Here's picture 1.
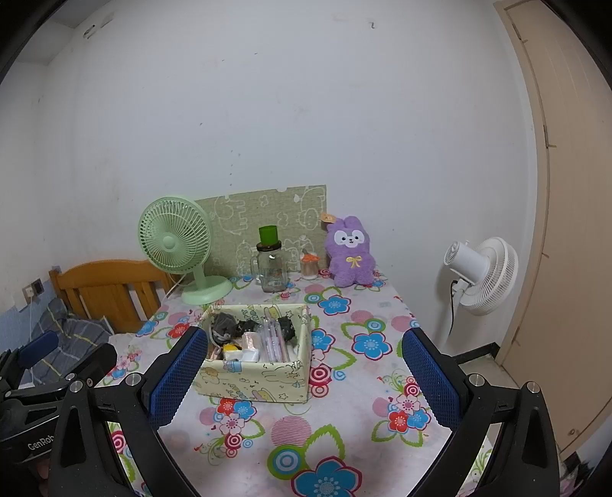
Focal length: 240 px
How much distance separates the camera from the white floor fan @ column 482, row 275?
24.4 inches.
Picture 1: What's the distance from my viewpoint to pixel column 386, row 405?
11.6 inches.
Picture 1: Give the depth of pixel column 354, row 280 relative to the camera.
26.1 inches.
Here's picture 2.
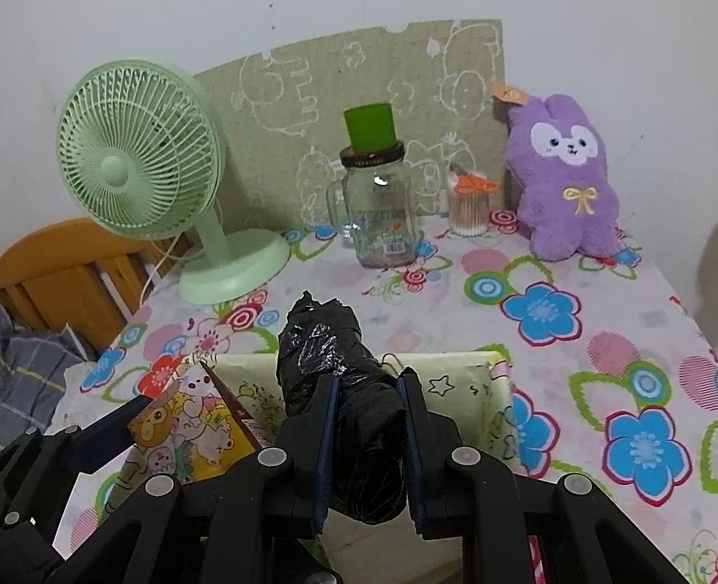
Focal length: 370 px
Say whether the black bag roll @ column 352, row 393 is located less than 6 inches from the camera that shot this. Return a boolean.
True
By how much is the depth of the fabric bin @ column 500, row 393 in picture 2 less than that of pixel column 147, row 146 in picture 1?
18.3 inches.
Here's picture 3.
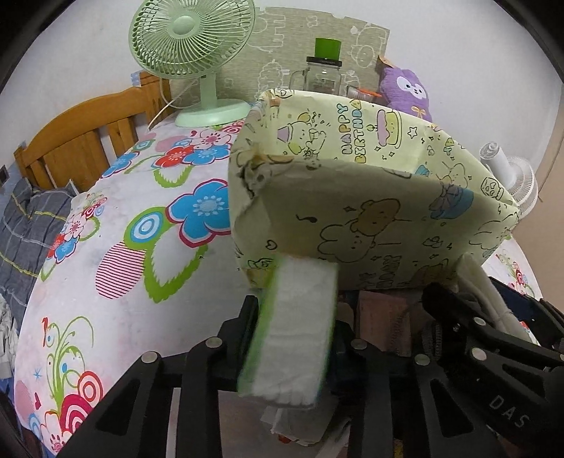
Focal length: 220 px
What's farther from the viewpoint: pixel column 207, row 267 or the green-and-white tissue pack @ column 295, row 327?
Pixel column 207, row 267.
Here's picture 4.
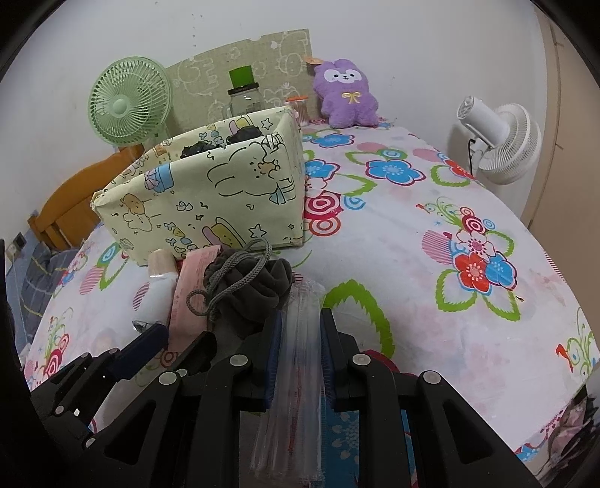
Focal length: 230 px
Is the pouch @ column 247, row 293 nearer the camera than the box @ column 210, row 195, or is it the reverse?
The pouch.
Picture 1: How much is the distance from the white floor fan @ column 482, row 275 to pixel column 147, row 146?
48.6 inches.
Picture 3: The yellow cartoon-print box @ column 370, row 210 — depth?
3.2 inches.
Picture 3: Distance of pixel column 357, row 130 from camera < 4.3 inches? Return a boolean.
False
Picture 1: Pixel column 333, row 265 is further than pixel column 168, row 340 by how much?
8.2 inches.
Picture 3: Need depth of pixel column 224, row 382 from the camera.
2.4 inches.
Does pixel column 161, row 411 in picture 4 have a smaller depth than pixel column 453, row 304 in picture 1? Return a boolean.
True
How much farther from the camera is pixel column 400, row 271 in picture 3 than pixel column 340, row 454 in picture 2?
0.9 inches.
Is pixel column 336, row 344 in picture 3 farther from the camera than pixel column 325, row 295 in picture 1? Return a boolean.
False
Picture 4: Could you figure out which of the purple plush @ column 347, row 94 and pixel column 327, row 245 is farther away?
The purple plush @ column 347, row 94.
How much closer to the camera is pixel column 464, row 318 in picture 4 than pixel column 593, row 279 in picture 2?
8.9 inches.
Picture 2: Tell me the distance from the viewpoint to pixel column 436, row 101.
17.3 inches.
